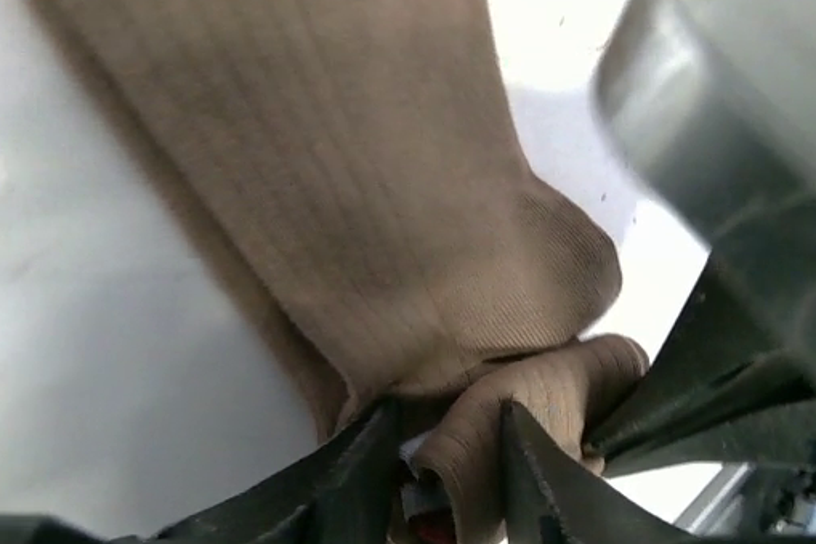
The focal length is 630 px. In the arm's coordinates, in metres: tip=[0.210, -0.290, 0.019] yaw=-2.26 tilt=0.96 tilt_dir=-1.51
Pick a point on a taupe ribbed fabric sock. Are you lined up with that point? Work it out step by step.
Taupe ribbed fabric sock: at (318, 87)
Where the gripper would land, going straight down: (442, 414)
Error right in the picture ≈ -0.026 m
Error up in the picture ≈ 0.071 m
Picture right, in the arm's axes = (cos(yaw), sin(yaw)) = (cos(-2.26), sin(-2.26)) = (-0.636, -0.772)
Picture up, in the arm's axes = (-sin(yaw), cos(yaw)) = (0.772, -0.636)
Move = error right · picture right + error up · picture up = -0.026 · (-0.636, -0.772) + 0.071 · (0.772, -0.636) = (0.071, -0.025) m
Target = tip + move = (0.210, -0.290) + (0.071, -0.025) = (0.281, -0.315) m
Distance to move = √(0.071² + (-0.025)²) = 0.075 m
Lined up (within 0.02 m)? 0.075 ≥ 0.02, so no
